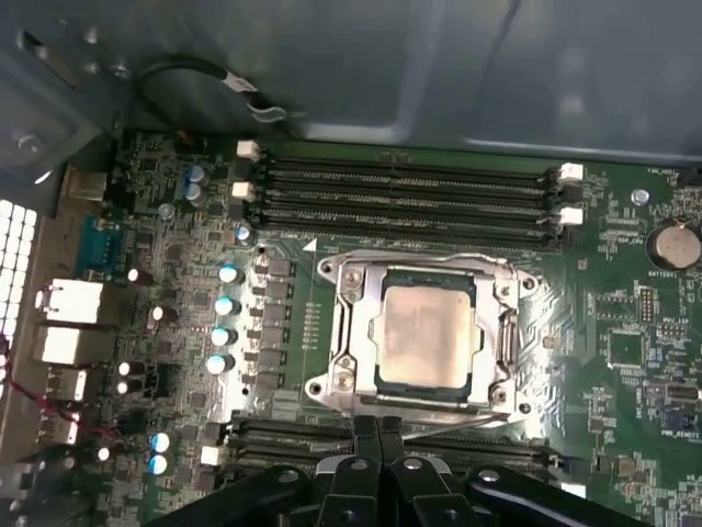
Input: What is the distance between the closed metal cover near [348, 329] and the chip near [426, 329], measured point to point in inches? Just the number.
Output: 1.4
Input: Need depth of the closed metal cover near [348, 329] from the camera. Answer in inches. Just the number.
Output: 7.8
Input: i need the depth for the spot at pixel [500, 444]
Answer in inches. Just the number.
Output: 7.5
Input: Less than 10 inches between the lens and the spot at pixel [519, 279]?
Output: Yes
Input: Camera distance of the spot at pixel [206, 286] in inches? Just the number.
Output: 8.1
Input: Report the depth value at the spot at pixel [603, 324]. Answer in inches. Just the number.
Output: 7.8
Input: Estimate how far from the lens the chip near [426, 329] is. Answer in inches. Just the number.
Output: 7.6
Input: Quick one: the spot at pixel [648, 194] or the spot at pixel [280, 74], which is farther out from the camera?
Output: spot at pixel [648, 194]
